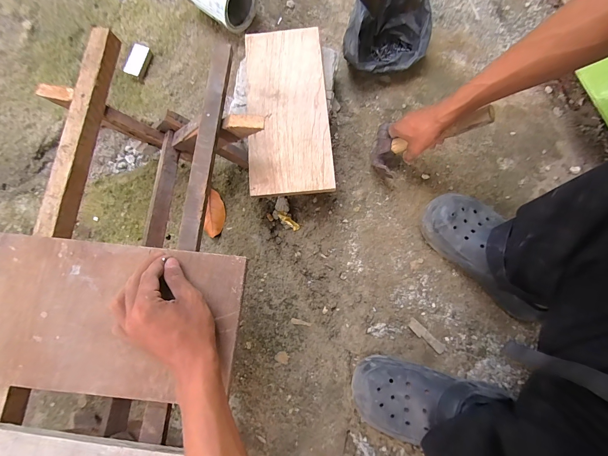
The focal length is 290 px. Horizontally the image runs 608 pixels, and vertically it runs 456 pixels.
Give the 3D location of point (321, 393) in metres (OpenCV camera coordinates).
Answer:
(0.032, 0.293, 0.514)

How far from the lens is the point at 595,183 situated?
292mm

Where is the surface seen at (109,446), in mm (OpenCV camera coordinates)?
(-219, 246, 326)

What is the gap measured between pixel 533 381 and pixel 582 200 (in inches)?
9.91

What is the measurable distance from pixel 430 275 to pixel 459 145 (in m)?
0.288

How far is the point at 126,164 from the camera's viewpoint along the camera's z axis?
666mm

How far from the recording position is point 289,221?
0.591 m

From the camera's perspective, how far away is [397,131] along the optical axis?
52.3 centimetres

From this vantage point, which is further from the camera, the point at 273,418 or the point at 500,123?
the point at 500,123

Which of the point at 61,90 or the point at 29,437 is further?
the point at 61,90

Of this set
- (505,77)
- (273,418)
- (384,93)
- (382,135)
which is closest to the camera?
(505,77)

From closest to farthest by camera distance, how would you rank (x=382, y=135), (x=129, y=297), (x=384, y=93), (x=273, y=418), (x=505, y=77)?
(x=129, y=297) < (x=505, y=77) < (x=273, y=418) < (x=382, y=135) < (x=384, y=93)

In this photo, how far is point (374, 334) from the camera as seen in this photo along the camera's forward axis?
0.549 m

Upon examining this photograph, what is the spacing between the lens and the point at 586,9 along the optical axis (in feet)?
0.956

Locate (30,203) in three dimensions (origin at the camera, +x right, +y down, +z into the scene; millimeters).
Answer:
(-567, -50, 601)

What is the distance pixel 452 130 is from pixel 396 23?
0.333 meters

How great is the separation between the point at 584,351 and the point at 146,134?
683 mm

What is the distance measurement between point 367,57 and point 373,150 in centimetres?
22.6

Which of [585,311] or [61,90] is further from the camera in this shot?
[61,90]

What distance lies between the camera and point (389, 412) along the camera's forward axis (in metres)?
0.455

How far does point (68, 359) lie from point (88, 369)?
0.089 ft

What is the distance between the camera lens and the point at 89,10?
0.703 m

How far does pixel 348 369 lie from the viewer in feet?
1.725
